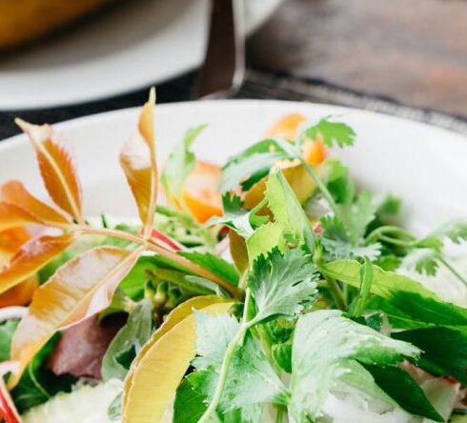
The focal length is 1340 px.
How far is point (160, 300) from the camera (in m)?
0.425
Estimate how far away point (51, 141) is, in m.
0.415
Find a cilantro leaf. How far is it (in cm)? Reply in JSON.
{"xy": [240, 368], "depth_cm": 35.5}
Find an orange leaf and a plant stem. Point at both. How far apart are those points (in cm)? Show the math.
Orange leaf: at (143, 165), depth ≈ 41.2 cm
Plant stem: at (158, 251), depth ≈ 40.1 cm
Gap in the image plane ≈ 2.7 cm
Depth gap = 41.2 - 40.1 = 1.1 cm
Total distance = √(gap in the image plane² + depth gap²) = √(2.7² + 1.1²) = 2.9 cm
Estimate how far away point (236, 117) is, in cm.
52.9
